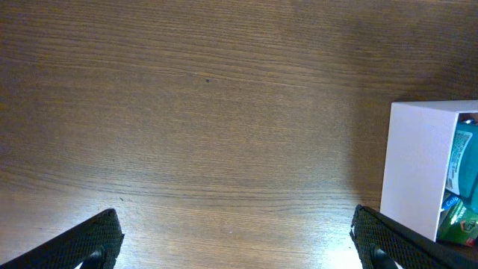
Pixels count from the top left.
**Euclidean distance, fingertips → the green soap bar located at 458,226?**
The green soap bar located at 458,226 is 35.0 centimetres away.

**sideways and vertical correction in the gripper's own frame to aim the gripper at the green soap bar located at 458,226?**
Aligning the claw with the green soap bar located at 458,226 in the gripper's own frame takes 27.3 centimetres to the right and 16.2 centimetres down.

